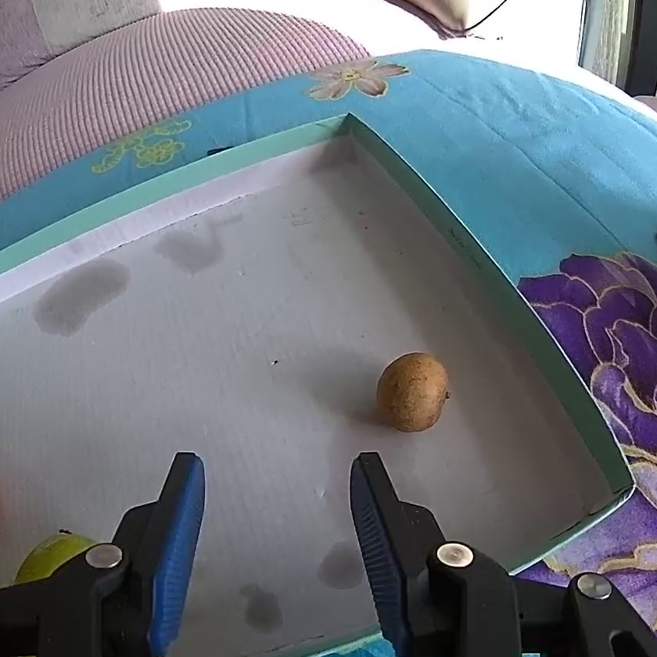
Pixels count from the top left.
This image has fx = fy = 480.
[request] Work out whether the white tray or the small brown round fruit at (411, 393) is the more distant one.
[reply] The farther one is the white tray.
[request] need width of the small brown round fruit at (411, 393)
[reply] That'd be about 0.023 meters.
